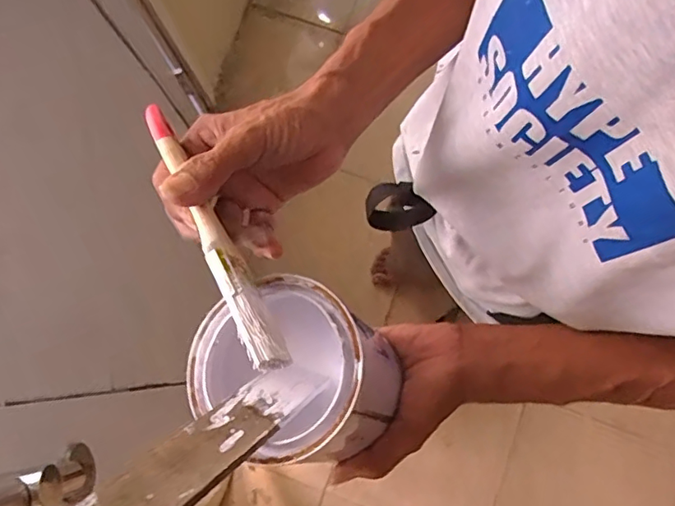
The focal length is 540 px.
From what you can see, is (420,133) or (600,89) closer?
(600,89)

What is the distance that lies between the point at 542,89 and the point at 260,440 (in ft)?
0.750

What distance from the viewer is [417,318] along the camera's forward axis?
4.225 ft

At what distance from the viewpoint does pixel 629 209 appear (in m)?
0.265

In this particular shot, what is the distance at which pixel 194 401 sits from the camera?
312 millimetres

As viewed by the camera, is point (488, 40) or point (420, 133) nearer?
point (488, 40)

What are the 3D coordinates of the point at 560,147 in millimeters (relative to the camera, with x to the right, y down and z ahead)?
(118, -56, 288)

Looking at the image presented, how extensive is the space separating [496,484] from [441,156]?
1238mm

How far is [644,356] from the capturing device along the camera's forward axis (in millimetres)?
366

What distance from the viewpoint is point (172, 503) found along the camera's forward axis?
23.6 cm

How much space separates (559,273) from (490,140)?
10.1 centimetres

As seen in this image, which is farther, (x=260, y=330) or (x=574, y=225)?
(x=574, y=225)

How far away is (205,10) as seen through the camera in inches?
57.96

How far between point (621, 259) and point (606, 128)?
0.071m

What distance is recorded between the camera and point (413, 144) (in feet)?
1.578

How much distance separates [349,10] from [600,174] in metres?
1.532

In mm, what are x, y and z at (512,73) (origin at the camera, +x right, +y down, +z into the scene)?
(93, -95, 288)

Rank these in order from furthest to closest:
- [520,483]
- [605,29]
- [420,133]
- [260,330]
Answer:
1. [520,483]
2. [420,133]
3. [260,330]
4. [605,29]

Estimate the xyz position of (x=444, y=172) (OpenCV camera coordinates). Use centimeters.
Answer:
(7.7, -5.8, 39.0)

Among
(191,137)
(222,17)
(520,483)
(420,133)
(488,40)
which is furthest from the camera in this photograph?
(222,17)

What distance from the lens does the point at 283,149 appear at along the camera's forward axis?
33.2 centimetres

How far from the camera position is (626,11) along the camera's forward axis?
0.211 meters

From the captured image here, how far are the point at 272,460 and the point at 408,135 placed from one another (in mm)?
307
